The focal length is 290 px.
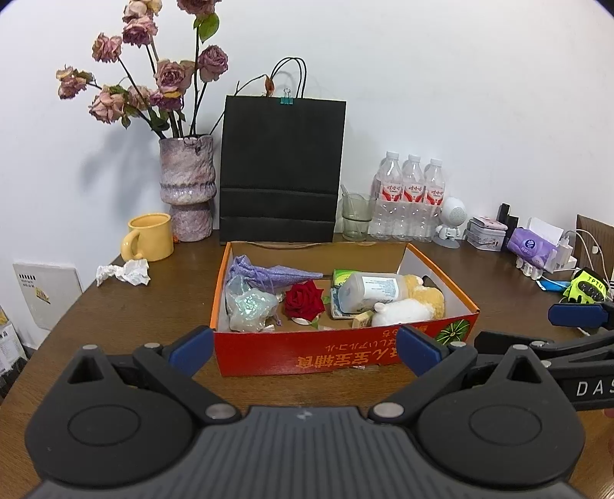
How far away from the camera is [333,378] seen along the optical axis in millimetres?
313

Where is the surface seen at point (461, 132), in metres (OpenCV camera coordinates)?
(0.431, -0.350, 0.660)

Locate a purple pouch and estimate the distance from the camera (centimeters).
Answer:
(269,272), 38.3 centimeters

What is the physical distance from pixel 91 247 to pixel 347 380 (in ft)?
2.81

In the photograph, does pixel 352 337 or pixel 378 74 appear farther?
pixel 378 74

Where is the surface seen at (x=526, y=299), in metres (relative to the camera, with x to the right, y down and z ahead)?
(0.486, 0.091, 0.491)

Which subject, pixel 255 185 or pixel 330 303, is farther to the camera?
pixel 255 185

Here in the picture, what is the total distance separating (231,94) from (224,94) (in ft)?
0.06

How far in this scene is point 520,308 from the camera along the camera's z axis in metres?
0.46

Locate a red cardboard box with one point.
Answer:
(345,355)

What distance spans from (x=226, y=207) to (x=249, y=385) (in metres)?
0.41

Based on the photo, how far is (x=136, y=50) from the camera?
50.0cm

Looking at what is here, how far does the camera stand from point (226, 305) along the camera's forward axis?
0.35 meters

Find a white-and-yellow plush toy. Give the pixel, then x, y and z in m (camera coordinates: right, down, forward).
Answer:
(413,307), at (0.145, 0.067, 0.366)

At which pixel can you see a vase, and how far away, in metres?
(188, 188), 0.567 metres

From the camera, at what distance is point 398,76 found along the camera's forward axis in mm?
593

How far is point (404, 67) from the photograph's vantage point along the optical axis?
58.1 cm

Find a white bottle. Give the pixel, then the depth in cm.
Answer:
[370,291], 37.3 cm

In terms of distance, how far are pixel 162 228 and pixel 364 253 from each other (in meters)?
0.40

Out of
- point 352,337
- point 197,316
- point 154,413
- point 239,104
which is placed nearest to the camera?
point 154,413

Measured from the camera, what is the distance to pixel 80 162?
613 mm

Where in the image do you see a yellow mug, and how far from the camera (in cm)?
(150, 237), 51.1 cm

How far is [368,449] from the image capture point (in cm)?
4.7
